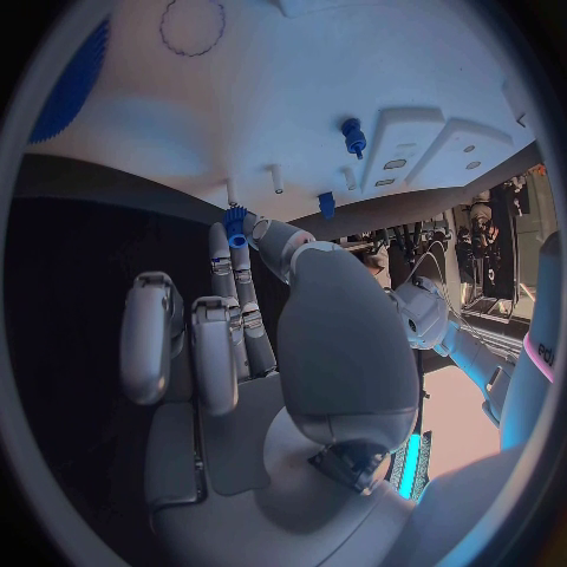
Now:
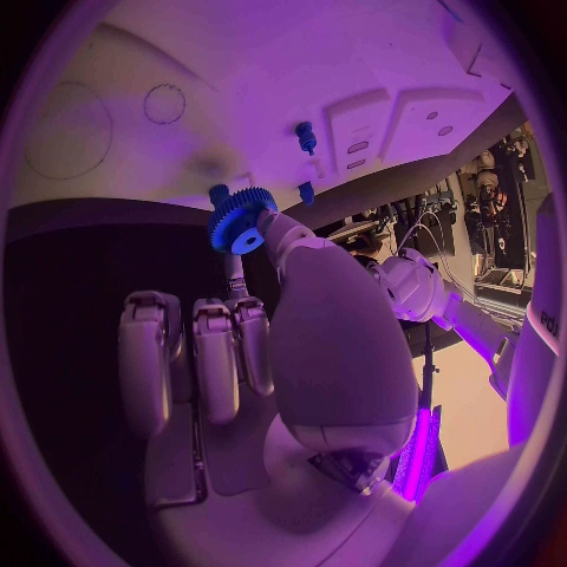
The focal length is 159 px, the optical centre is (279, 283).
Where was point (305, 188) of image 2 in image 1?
[326, 198]
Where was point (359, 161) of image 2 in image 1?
[389, 179]
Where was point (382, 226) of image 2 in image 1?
[376, 248]
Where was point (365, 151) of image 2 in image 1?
[399, 170]
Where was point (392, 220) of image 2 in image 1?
[387, 243]
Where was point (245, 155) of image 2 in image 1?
[276, 141]
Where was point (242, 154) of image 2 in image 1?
[274, 138]
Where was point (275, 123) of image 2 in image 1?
[326, 109]
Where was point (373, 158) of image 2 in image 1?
[402, 179]
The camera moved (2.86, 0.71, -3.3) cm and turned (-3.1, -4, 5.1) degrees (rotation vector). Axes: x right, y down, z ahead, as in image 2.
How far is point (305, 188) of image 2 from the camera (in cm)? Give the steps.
In image 1: (326, 198)
Lens distortion: too large to triangulate
Estimated depth ~ 21.1 cm
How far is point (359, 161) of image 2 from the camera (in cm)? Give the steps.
In image 1: (389, 179)
Lens distortion: too large to triangulate
Estimated depth ~ 16.6 cm
